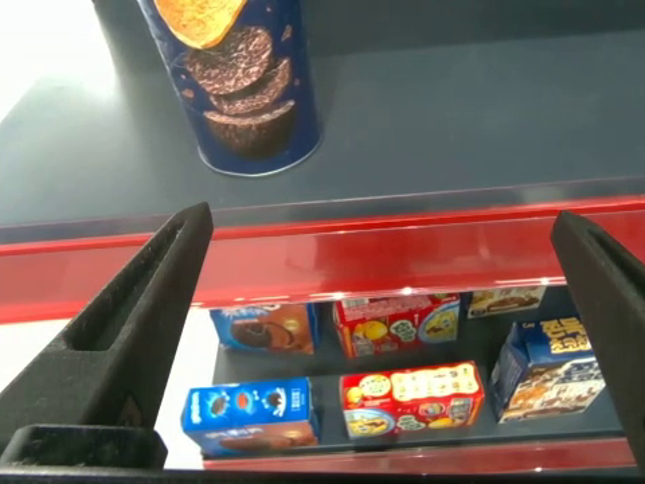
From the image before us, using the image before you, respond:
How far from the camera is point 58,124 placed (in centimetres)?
27.0

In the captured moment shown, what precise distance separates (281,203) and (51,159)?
0.14 m

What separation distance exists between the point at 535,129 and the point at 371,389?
1.061 ft

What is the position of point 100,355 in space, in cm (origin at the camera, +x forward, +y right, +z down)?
(7.9, -3.9, 2.0)

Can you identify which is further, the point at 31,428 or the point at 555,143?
the point at 555,143

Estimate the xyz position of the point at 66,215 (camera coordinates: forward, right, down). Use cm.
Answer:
(21.4, -12.1, -1.2)

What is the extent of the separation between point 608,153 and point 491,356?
39.4 cm

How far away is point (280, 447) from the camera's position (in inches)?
19.36

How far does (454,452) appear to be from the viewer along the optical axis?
49.0 cm

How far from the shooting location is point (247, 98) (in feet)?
0.62

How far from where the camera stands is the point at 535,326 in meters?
0.41

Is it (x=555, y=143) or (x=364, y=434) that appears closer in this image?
(x=555, y=143)

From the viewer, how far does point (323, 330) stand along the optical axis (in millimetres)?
598

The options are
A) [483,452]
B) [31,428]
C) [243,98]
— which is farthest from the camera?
[483,452]

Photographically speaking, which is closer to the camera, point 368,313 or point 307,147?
point 307,147

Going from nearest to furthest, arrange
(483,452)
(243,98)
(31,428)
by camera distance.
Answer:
(31,428) → (243,98) → (483,452)

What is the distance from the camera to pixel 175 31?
0.17 m

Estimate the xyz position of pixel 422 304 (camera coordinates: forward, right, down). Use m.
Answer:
(0.510, 0.118, 0.073)

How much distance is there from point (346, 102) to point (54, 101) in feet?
0.62

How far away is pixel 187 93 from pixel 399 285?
128 mm

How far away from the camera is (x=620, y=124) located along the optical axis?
215 mm

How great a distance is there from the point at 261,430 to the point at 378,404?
125mm

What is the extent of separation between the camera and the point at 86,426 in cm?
6.6
